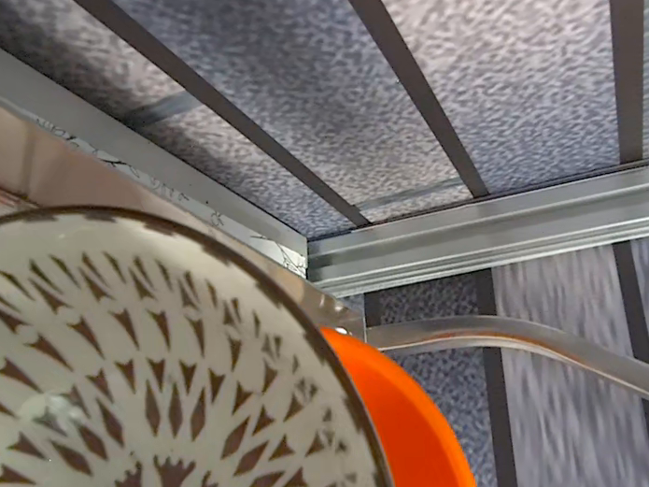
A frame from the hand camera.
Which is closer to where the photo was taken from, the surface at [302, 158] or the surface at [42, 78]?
surface at [42, 78]
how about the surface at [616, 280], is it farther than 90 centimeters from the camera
No.
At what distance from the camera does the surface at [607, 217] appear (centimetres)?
37.0
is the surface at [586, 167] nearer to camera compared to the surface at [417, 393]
No.
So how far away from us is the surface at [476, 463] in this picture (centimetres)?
40.2
